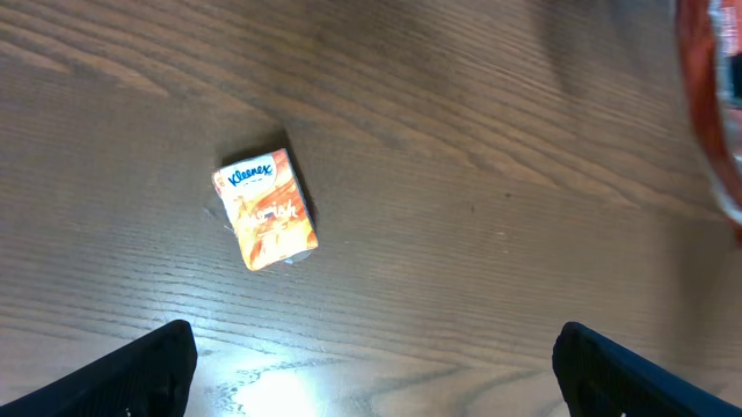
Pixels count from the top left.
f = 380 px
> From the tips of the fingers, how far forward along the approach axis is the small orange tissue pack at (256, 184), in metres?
Roughly 0.167m ahead of the tips.
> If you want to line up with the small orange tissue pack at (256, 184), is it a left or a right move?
Easy: left.
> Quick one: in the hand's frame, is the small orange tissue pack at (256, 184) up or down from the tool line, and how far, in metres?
It's 0.026m down in the gripper's frame.
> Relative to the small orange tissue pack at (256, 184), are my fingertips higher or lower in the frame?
The fingertips are lower in the frame.
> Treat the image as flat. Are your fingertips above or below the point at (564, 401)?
In the image, the fingertips are above the point at (564, 401).
